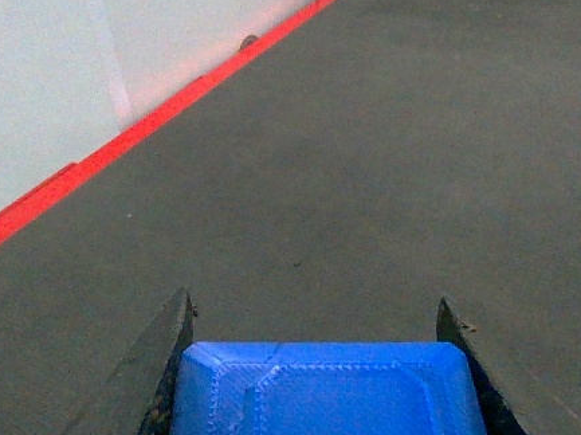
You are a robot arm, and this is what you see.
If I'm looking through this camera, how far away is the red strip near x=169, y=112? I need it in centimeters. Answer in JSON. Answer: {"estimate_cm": 71.5}
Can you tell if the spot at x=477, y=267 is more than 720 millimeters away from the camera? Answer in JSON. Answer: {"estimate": false}
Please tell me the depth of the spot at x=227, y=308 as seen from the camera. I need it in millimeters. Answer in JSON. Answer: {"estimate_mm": 421}
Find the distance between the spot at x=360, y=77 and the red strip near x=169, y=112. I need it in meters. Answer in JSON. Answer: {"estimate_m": 0.271}
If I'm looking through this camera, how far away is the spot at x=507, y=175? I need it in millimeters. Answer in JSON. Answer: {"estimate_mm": 540}
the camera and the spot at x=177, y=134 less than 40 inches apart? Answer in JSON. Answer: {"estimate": true}
